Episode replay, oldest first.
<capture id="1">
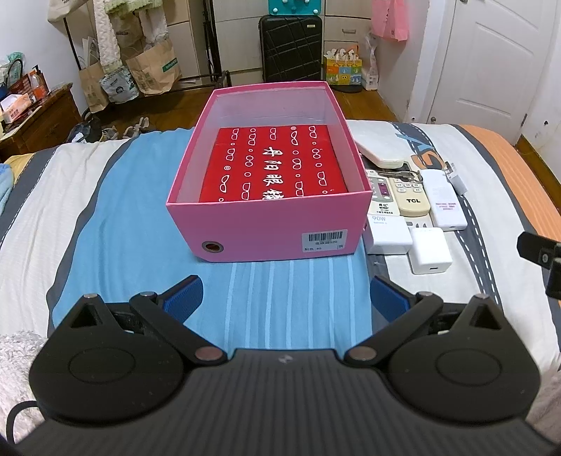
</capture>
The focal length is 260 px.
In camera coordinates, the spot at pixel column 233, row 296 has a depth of 29.5 cm.
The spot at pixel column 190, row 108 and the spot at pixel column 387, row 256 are 157.4 cm apart.
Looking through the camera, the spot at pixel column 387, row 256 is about 31.7 cm away.
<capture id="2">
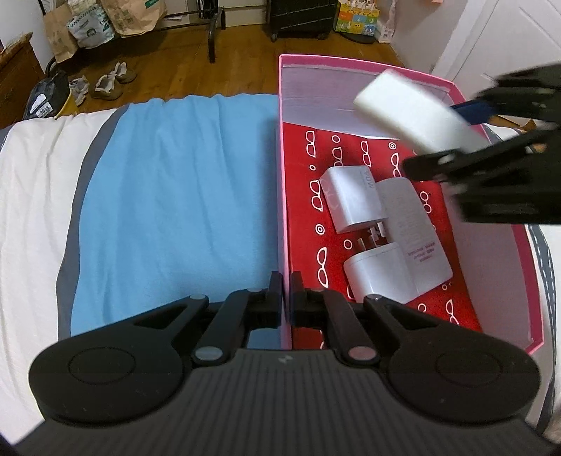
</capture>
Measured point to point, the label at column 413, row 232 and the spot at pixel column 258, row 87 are 94.4 cm apart.
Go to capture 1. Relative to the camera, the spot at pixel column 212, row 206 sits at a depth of 23.9 cm.
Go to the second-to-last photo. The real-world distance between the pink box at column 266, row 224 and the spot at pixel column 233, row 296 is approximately 9.9 cm.
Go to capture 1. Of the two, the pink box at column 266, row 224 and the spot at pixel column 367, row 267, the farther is the spot at pixel column 367, row 267.
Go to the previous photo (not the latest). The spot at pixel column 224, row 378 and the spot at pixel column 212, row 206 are 20.1 cm apart.
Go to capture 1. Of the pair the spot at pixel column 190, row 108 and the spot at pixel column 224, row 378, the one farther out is the spot at pixel column 190, row 108.
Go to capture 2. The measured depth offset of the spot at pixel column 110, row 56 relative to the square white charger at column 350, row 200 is 82.0 cm.
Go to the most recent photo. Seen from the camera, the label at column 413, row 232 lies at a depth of 23.3 cm.
